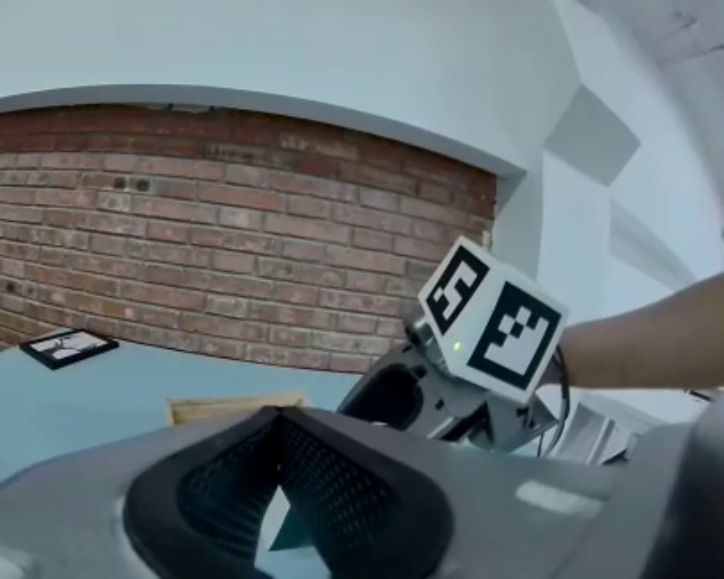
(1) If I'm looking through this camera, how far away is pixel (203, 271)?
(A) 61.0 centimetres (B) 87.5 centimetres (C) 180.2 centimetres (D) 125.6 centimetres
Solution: A
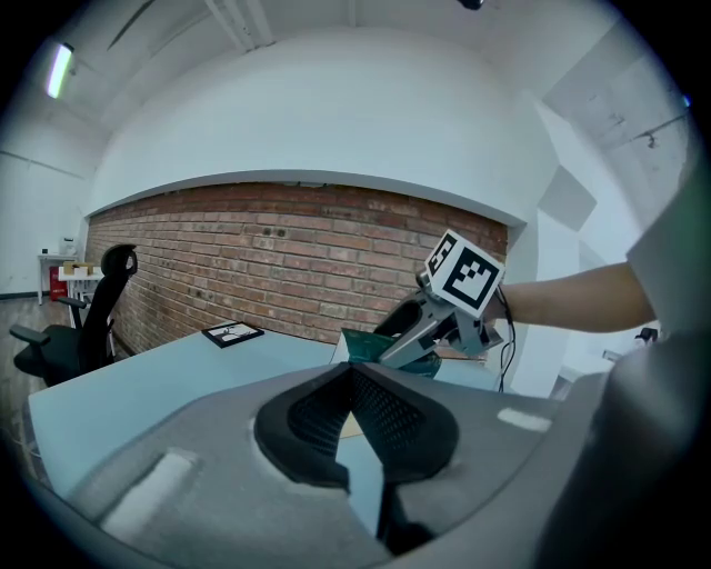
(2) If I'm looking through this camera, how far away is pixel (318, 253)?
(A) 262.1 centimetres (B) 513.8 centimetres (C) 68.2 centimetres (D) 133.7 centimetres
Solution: C
